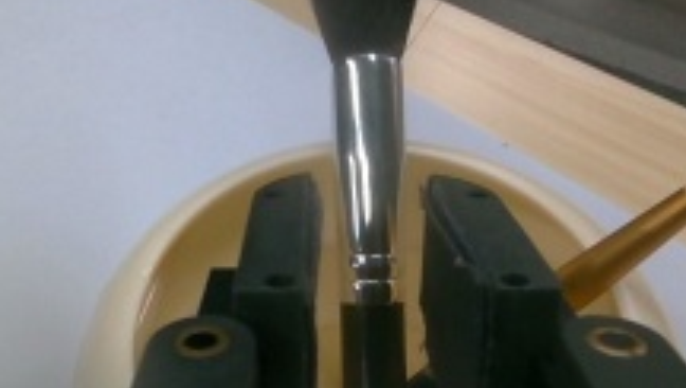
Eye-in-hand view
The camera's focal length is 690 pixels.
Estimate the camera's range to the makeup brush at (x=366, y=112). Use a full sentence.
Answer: The scene depth at the makeup brush at (x=366, y=112) is 4.2 inches.
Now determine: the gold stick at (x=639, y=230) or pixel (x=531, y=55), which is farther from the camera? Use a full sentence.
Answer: In terms of distance to the camera, between the gold stick at (x=639, y=230) and pixel (x=531, y=55) the larger belongs to pixel (x=531, y=55).
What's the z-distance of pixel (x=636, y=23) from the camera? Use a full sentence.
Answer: In this image, the depth of pixel (x=636, y=23) is roughly 61.9 inches.
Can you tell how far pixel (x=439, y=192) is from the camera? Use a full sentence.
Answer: In this image, the depth of pixel (x=439, y=192) is roughly 4.1 inches.
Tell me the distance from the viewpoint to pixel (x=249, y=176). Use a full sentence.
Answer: The photo places pixel (x=249, y=176) at a depth of 4.9 inches.
